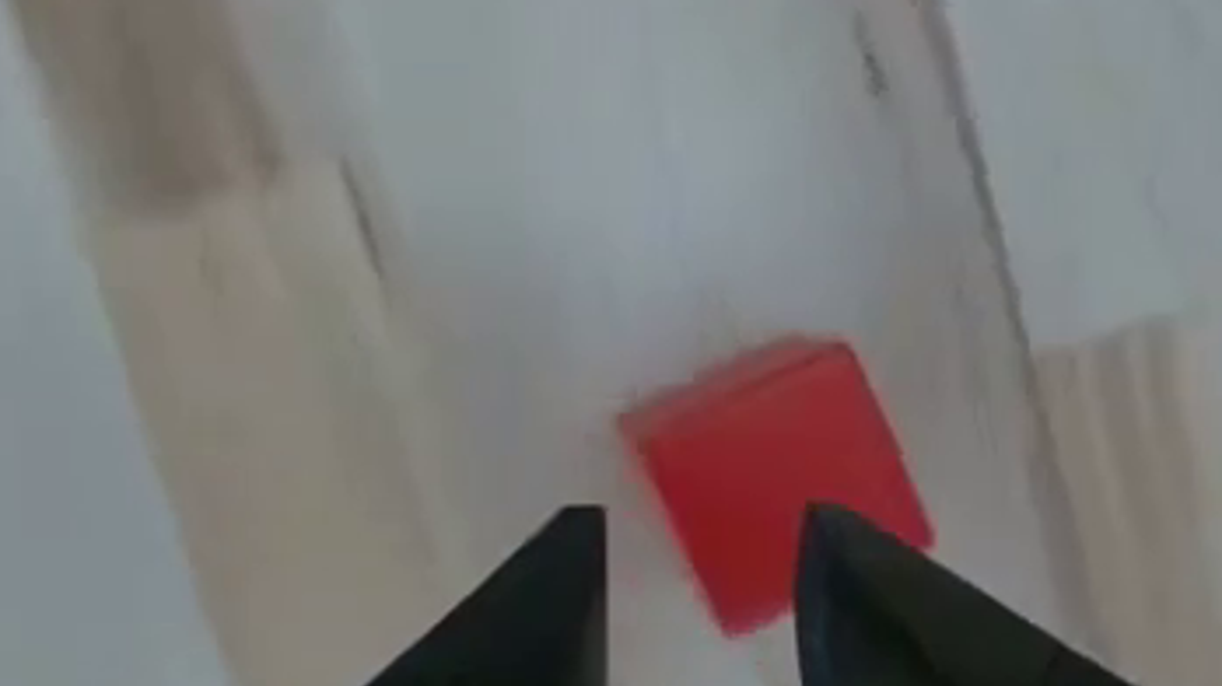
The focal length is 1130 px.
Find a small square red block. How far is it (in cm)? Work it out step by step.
Pixel: (775, 477)
Opposite edges: (674, 528), (888, 425)
Apparent size = √((888 − 674)² + (528 − 425)²) = 237 px
Physical size ≈ 3.1 cm
Distance from the camera = focal length × physical size / apparent size = 1130 × 3.1 / 237 = 14.8 cm
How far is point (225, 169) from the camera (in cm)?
16.7
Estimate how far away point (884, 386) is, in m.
0.18
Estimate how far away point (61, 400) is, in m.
0.17
